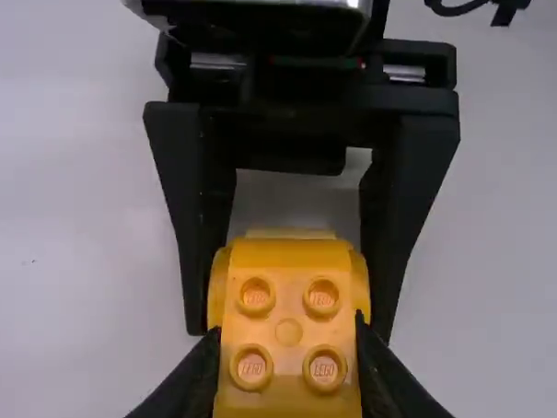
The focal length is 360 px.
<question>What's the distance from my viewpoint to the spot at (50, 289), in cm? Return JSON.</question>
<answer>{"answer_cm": 15.6}</answer>
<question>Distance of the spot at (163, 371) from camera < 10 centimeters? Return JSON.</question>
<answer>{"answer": false}</answer>
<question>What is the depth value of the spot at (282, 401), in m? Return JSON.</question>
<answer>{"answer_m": 0.077}</answer>
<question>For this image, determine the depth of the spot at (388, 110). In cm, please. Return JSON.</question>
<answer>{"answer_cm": 10.9}</answer>
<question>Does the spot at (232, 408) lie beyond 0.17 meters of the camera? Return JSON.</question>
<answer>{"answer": false}</answer>
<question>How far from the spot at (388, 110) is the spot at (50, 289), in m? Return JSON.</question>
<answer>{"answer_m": 0.154}</answer>
